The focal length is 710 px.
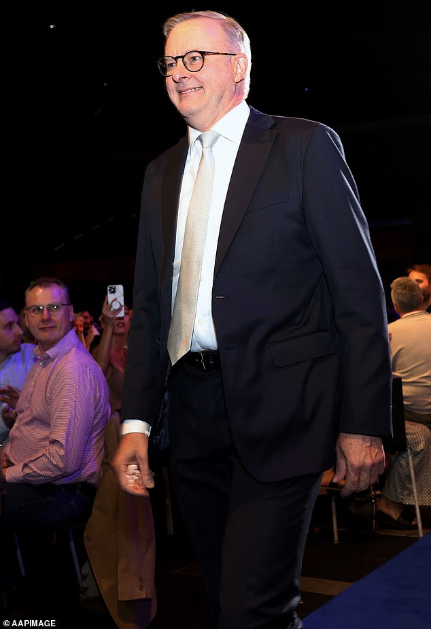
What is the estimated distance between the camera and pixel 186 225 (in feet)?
5.07

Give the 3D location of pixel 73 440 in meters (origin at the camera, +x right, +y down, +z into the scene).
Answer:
(-0.61, 0.54, 3.03)

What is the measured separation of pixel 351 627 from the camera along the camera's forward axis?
7.59ft

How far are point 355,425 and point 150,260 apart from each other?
65 centimetres

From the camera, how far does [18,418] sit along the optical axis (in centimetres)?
338

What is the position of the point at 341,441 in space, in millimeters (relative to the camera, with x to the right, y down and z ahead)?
(249, 251, 1402)

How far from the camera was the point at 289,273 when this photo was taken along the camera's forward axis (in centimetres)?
144

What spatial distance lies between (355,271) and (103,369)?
339 centimetres

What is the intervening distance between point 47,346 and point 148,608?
56.9 inches

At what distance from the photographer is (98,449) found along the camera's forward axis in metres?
3.27

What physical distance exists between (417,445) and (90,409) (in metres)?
2.50

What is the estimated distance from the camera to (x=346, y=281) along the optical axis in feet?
4.64

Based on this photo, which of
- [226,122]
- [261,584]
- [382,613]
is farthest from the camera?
[382,613]

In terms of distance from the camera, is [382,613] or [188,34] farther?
[382,613]

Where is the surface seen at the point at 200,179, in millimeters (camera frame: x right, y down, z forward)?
(-33, -294, 1554)

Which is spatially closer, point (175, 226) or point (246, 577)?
point (246, 577)

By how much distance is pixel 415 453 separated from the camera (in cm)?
476

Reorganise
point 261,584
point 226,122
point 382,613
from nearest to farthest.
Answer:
point 261,584, point 226,122, point 382,613

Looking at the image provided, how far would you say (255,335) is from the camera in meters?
1.42

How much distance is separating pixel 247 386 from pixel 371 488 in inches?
130

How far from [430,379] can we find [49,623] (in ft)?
9.87

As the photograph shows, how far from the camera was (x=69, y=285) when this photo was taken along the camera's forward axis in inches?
568
